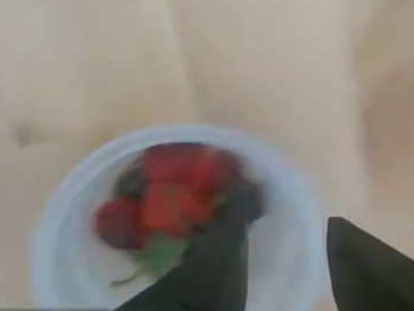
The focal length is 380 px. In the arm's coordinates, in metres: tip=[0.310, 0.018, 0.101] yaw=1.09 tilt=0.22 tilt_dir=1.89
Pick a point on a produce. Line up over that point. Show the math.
Produce: at (170, 195)
Where the gripper would land: (244, 168)
Gap right in the image ≈ -0.041 m
Gap up in the image ≈ -0.008 m
Image right, in the arm's axes = (cos(yaw), sin(yaw)) = (cos(1.09), sin(1.09)) = (0.462, 0.887)
Image up, in the arm's axes = (-sin(yaw), cos(yaw)) = (-0.887, 0.462)
Move = gap right · image right + gap up · image up = -0.041 · (0.462, 0.887) + (-0.008) · (-0.887, 0.462) = (-0.012, -0.040) m
New position = tip + move = (0.310, 0.018) + (-0.012, -0.040) = (0.298, -0.022) m
Length of the move = √((-0.012)² + (-0.040)²) = 0.042 m
Already lined up (within 0.02 m)? 0.042 ≥ 0.02, so no
